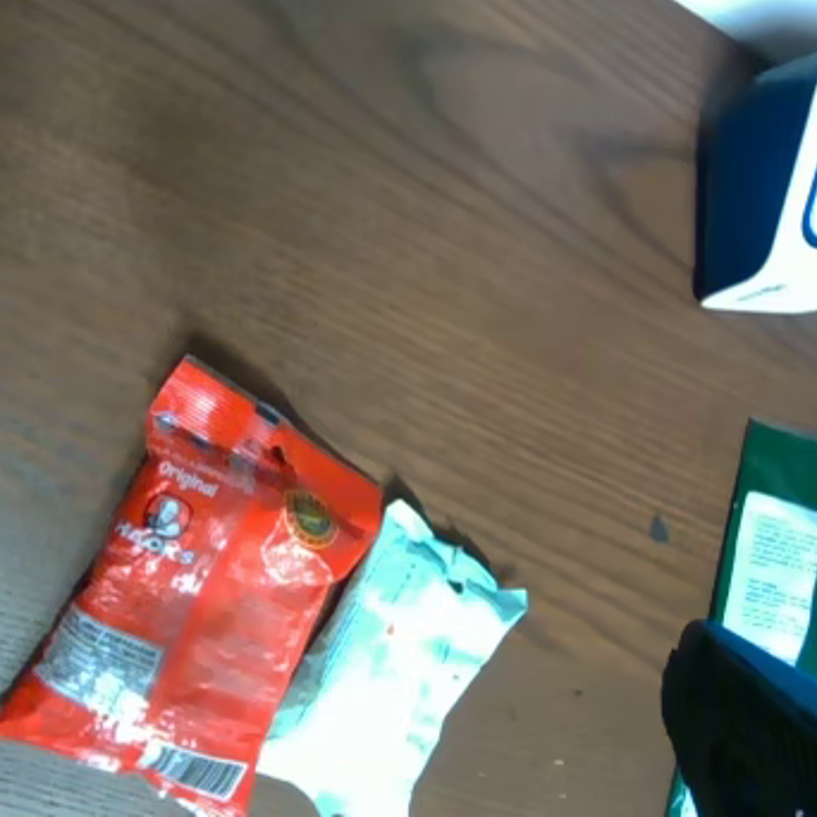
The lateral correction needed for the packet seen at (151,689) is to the left.
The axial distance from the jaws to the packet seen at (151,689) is 5.7 inches.
